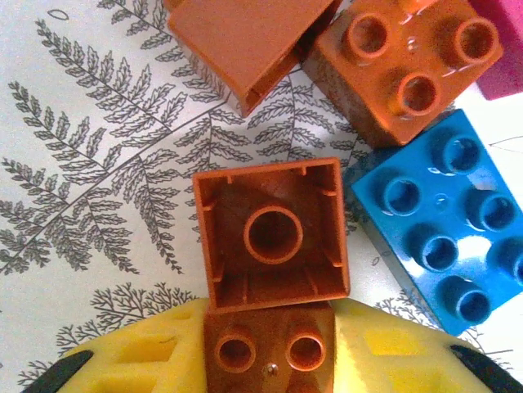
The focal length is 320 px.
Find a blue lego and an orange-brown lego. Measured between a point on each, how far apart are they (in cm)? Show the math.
Blue lego: pixel (433, 202), depth ≈ 7.4 cm
Orange-brown lego: pixel (271, 219), depth ≈ 8.3 cm
Difference in the image plane ≈ 3.8 cm
Depth difference = 8.3 - 7.4 = 0.9 cm
Total distance = √(difference in the image plane² + depth difference²) = √(3.8² + 0.9²) = 3.9 cm
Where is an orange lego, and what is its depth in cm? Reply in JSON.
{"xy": [279, 350], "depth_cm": 7.7}
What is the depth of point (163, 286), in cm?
9.4
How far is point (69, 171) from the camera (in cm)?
8.9
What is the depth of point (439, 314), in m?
0.078
